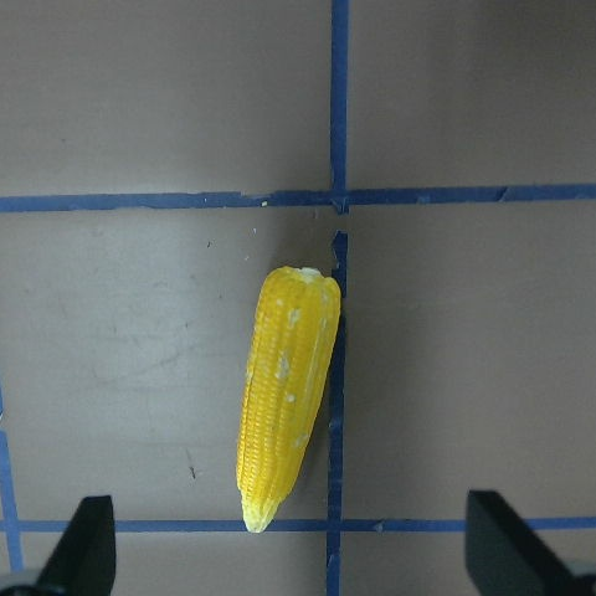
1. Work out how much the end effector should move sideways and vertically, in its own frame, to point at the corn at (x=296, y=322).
Right 20 mm / up 26 mm.
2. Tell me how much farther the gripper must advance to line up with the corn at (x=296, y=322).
Approximately 179 mm.
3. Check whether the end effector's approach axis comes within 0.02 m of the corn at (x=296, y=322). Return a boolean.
False
